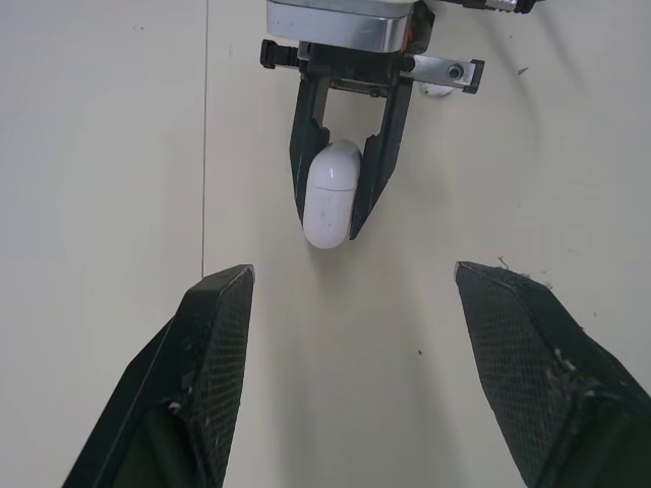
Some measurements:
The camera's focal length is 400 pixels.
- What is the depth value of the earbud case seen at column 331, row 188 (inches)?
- 6.5 inches.
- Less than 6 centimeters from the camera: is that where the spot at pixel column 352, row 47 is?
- Nope.
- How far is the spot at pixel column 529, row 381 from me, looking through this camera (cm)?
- 6.9 centimeters.
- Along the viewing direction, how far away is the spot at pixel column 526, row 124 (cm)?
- 23.3 centimeters.
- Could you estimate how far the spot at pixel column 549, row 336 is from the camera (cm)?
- 6.5 centimeters.
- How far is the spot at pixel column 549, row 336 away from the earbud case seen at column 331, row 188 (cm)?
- 11.4 centimeters.
